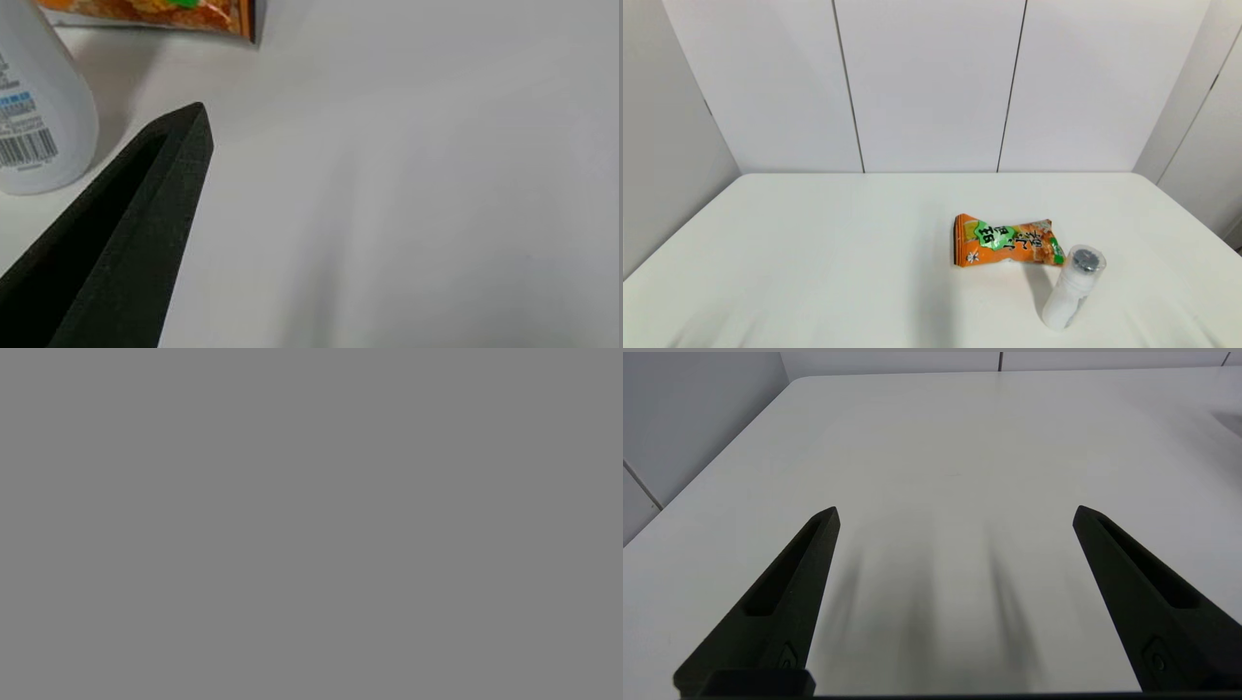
* **farther target (the surface at (595, 129), the white tabletop at pixel (561, 7)):** white tabletop at pixel (561, 7)
* **farther target (the surface at (105, 146), the surface at (565, 321)):** surface at (105, 146)
* **farther target (the surface at (527, 210), the surface at (570, 65)):** surface at (570, 65)
* **farther target (the surface at (587, 123), the surface at (300, 338)):** surface at (587, 123)
* **the surface at (570, 65) to the white tabletop at pixel (561, 7) dist (inches):** 2.0
* **real distance the surface at (527, 210) to the surface at (595, 129) (inches):** 2.3
